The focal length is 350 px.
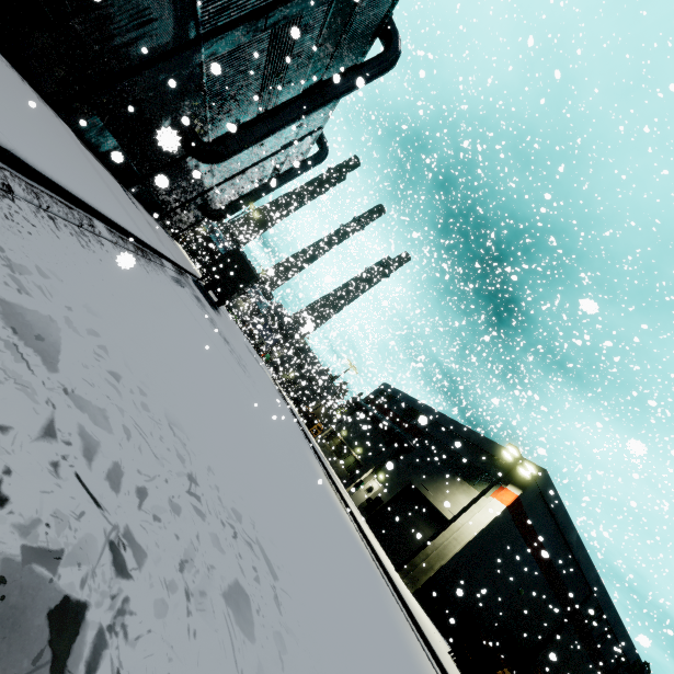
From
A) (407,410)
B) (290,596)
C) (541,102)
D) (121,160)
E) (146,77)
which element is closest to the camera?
(290,596)

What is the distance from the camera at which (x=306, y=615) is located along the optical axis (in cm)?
378

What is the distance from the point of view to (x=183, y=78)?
12.5 metres

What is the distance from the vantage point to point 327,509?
38.3 ft

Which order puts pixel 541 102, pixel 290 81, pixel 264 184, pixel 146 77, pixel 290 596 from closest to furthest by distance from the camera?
1. pixel 290 596
2. pixel 541 102
3. pixel 146 77
4. pixel 290 81
5. pixel 264 184

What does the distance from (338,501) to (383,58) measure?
22.9m

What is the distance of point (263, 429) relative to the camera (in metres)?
9.95

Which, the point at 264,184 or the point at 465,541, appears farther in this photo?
the point at 264,184

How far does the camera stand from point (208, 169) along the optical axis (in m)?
22.4

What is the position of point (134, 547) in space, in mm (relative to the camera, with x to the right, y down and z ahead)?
(-1172, 1216, 2018)

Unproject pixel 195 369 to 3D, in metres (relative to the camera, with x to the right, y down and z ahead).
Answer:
(-2.70, 0.63, 6.65)

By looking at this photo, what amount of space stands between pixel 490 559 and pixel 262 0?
2903 centimetres

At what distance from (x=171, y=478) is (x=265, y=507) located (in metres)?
2.47

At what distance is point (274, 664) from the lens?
102 inches

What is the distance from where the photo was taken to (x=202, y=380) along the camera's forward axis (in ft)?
21.5

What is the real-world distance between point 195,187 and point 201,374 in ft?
71.7

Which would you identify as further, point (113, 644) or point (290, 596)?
point (290, 596)

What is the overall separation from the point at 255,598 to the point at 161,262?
40.3ft

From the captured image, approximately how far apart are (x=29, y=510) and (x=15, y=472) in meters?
0.19

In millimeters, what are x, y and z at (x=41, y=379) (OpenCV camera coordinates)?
(-1879, 273, 2204)

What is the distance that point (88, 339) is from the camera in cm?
319

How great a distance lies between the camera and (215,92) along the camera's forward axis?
14.6m

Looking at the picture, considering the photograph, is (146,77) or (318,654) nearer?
(318,654)
